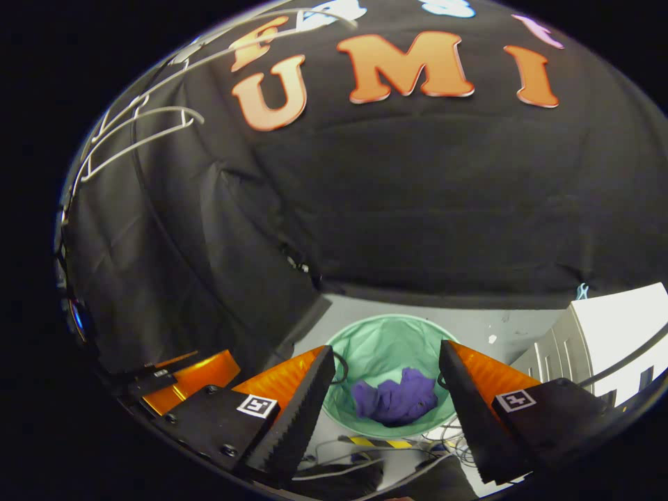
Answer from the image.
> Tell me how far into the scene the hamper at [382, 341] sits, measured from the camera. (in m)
About 0.578 meters.
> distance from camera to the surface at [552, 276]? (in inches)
About 24.9 inches.
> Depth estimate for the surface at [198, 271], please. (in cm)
About 85.8 centimeters.
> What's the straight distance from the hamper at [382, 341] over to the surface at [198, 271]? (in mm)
About 810 millimeters.
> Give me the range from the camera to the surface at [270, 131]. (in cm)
About 72.8 centimeters.
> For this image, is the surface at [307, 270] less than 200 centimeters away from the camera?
Yes.
